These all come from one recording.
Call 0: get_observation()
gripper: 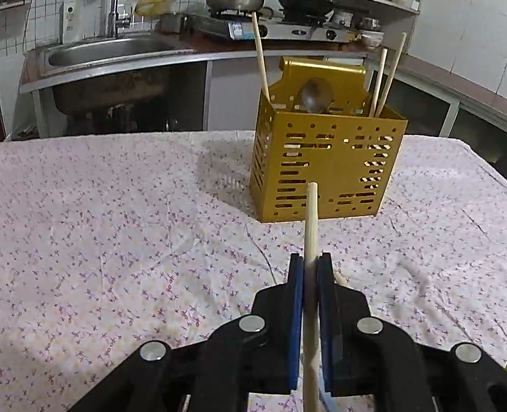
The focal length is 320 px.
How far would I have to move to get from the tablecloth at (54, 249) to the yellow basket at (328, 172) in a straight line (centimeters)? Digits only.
30.5
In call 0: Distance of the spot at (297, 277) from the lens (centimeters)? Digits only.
10.5
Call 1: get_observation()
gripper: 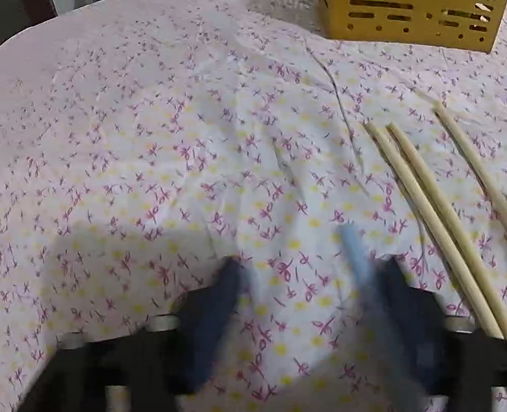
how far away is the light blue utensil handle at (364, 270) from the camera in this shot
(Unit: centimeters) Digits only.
11.8
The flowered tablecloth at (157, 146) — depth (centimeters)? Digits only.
16.7
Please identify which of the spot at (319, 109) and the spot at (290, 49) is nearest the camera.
spot at (319, 109)
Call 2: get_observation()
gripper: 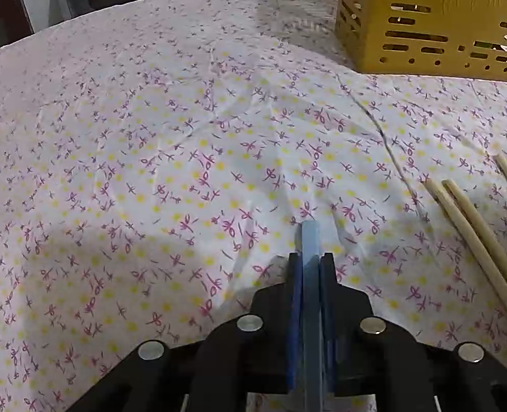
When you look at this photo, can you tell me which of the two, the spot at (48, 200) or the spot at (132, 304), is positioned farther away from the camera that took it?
spot at (48, 200)
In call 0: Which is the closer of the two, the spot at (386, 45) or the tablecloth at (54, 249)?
tablecloth at (54, 249)
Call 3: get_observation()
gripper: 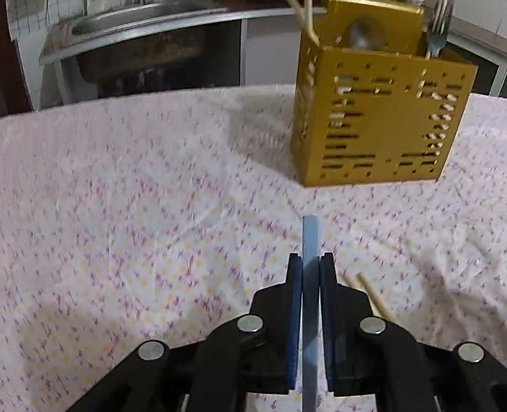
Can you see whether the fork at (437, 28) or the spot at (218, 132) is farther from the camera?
spot at (218, 132)
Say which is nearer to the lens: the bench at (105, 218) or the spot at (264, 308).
spot at (264, 308)
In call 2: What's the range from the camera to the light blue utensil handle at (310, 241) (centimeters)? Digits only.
13.0
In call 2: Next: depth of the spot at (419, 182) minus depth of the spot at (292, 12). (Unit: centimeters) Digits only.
-10.9
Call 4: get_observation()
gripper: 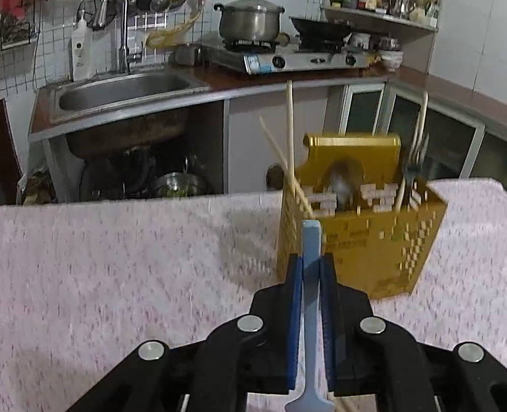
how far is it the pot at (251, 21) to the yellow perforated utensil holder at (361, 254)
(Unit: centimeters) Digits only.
106.9
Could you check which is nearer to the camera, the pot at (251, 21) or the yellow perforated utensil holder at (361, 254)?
yellow perforated utensil holder
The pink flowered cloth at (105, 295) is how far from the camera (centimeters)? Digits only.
32.2
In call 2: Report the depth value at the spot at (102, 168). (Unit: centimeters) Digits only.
16.4
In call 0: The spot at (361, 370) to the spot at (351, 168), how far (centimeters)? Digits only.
28.8
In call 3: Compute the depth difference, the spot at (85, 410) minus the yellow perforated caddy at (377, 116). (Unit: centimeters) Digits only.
-19.0
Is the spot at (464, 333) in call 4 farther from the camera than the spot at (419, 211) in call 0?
no
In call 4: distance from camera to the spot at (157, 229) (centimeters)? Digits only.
42.0
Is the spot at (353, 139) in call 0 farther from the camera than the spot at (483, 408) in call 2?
yes
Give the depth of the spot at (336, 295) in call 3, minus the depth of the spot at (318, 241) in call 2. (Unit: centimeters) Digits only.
-4.2
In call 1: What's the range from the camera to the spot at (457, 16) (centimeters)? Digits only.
17.5
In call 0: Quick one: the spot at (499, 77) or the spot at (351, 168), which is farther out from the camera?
spot at (499, 77)
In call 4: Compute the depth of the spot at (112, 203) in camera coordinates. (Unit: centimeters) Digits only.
46.8
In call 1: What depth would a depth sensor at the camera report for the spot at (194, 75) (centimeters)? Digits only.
19.8
